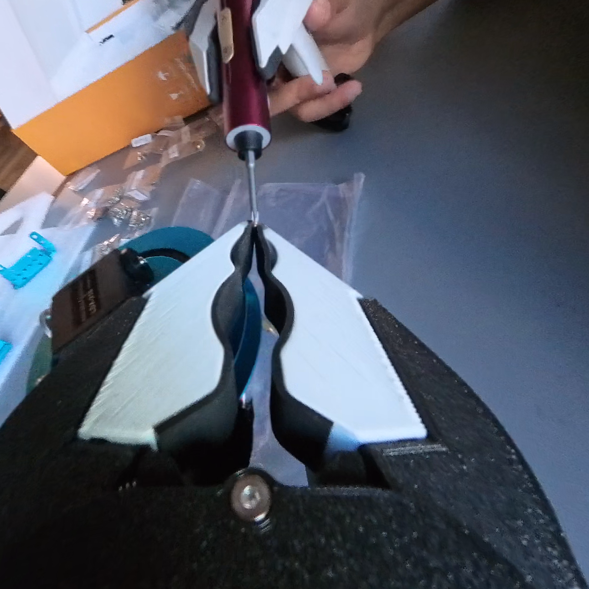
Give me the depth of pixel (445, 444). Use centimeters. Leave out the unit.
6.8
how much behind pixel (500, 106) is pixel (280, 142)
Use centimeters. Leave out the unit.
7.3
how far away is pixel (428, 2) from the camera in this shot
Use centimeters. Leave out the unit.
30.3
